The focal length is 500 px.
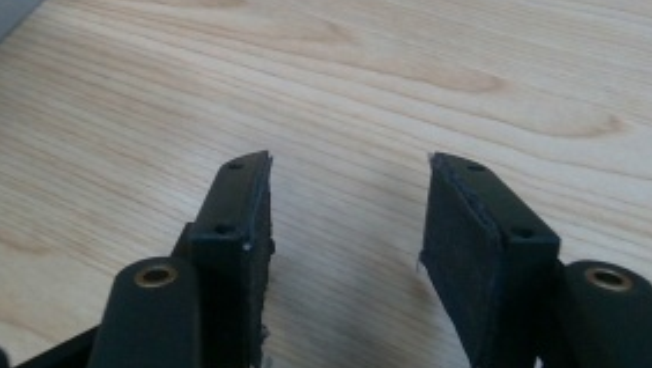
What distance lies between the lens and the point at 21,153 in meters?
0.124

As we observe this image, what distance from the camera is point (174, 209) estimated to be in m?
0.119

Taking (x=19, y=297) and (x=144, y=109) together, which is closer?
(x=19, y=297)

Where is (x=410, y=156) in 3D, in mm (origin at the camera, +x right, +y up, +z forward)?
(22, 7, 132)

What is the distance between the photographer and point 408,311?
111mm

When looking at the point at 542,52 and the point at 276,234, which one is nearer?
the point at 276,234

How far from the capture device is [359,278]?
0.114 meters

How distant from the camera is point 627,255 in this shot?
12.3 centimetres

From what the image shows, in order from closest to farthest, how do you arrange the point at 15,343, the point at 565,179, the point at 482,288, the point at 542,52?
the point at 482,288 < the point at 15,343 < the point at 565,179 < the point at 542,52

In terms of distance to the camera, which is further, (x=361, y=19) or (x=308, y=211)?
(x=361, y=19)

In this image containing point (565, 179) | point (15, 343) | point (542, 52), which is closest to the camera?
point (15, 343)

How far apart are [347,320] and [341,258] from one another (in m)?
0.014

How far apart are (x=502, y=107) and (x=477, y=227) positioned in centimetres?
7.5

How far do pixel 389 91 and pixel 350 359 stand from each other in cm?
7.4

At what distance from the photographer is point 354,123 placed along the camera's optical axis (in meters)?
0.136

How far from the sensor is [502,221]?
0.075m

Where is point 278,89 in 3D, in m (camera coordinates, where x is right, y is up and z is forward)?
(-0.013, 0.027, 0.141)

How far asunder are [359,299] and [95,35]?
10.9 cm

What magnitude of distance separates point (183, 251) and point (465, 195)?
0.046 meters

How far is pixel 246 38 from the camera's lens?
150 mm

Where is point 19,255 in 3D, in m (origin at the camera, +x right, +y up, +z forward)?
(-0.070, -0.016, 0.110)

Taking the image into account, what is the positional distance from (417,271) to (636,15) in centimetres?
12.1

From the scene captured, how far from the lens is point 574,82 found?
0.491 ft
